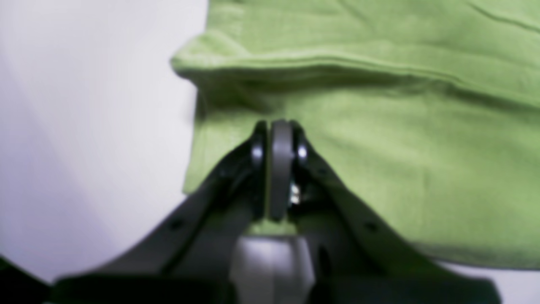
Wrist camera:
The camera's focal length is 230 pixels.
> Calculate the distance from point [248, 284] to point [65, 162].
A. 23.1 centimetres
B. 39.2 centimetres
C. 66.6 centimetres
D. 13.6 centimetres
D
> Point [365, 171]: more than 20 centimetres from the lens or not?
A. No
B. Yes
A
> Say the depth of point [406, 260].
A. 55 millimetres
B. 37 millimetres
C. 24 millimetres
A
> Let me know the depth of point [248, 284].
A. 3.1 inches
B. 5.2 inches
B
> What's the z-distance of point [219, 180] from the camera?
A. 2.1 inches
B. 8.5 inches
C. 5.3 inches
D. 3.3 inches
D
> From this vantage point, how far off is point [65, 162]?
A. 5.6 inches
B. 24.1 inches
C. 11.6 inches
A
